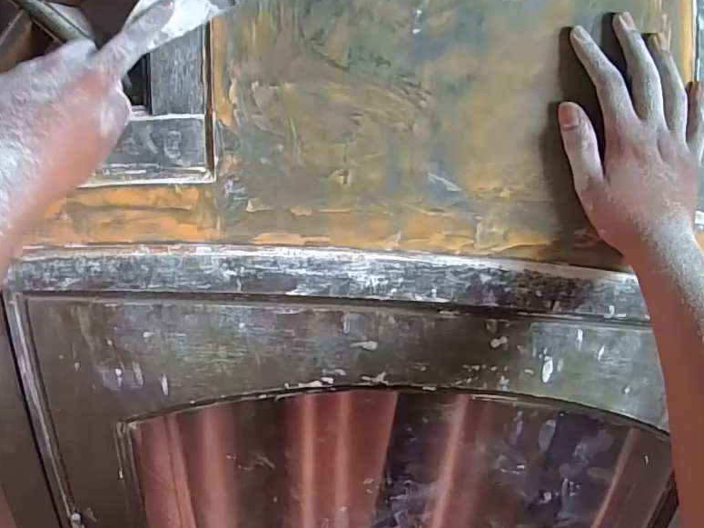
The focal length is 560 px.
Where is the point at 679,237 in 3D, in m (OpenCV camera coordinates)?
(0.229, -0.029, 0.342)

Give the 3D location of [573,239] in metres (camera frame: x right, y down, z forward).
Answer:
(0.167, -0.023, 0.399)

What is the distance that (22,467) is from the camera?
48.1cm

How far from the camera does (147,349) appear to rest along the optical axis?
0.440 m

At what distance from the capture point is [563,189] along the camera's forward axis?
1.267 feet

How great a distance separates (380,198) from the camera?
39.4 centimetres

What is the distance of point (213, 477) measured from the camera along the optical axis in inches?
29.94

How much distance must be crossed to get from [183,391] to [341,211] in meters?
0.208

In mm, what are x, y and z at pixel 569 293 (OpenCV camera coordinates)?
(170, 17, 414)

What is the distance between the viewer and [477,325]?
1.434 feet

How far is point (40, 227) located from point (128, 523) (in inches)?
12.71

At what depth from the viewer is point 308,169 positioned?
1.267ft

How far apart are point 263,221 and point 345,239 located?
61 mm

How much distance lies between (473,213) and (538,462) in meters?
0.257

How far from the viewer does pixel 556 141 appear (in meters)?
0.376

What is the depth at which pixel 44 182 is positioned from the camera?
11.03 inches
